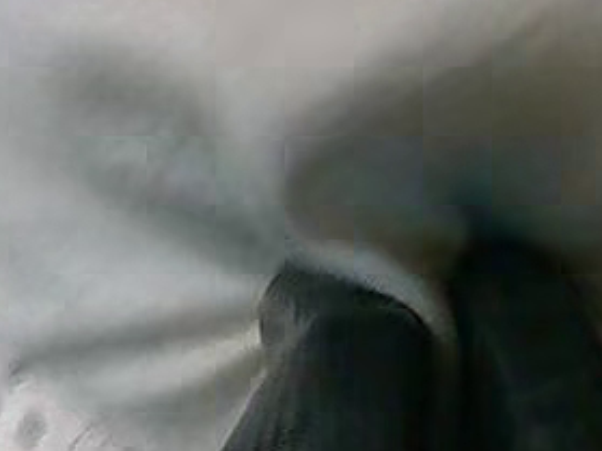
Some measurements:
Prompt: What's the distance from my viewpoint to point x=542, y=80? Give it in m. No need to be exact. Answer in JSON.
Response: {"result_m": 0.07}

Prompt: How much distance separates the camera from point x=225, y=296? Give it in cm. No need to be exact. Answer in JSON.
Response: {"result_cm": 10}

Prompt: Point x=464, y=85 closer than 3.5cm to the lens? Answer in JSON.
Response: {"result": false}

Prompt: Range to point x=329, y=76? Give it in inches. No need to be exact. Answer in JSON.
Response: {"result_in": 3}

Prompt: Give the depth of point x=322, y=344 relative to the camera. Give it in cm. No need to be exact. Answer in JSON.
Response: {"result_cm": 7}

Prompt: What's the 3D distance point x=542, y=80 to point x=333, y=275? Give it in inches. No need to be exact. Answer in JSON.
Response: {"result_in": 1}

